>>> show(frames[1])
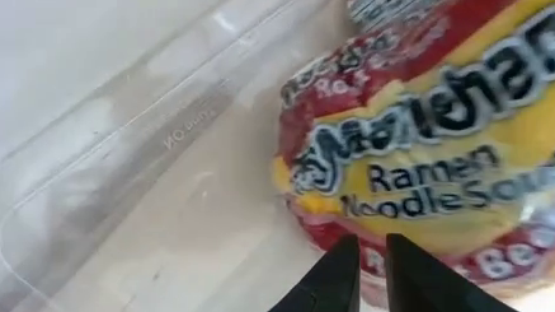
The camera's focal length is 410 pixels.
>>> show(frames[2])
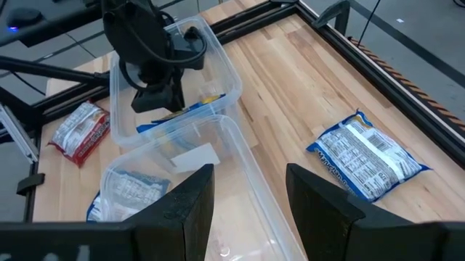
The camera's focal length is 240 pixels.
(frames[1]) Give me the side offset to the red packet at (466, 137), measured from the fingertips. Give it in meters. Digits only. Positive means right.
0.021

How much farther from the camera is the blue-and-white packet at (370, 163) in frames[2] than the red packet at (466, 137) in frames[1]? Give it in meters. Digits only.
0.248

